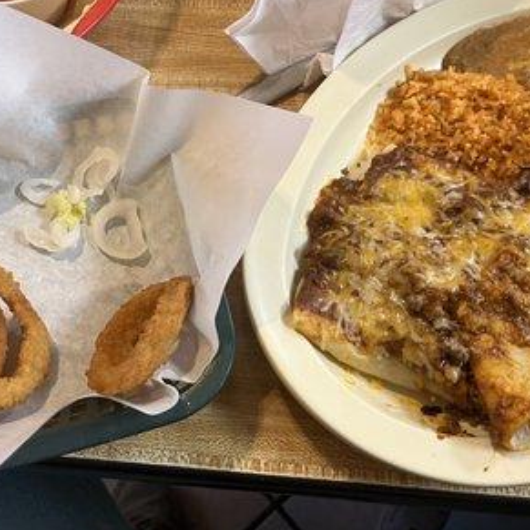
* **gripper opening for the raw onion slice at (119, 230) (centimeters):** 3
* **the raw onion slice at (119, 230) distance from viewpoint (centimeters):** 73
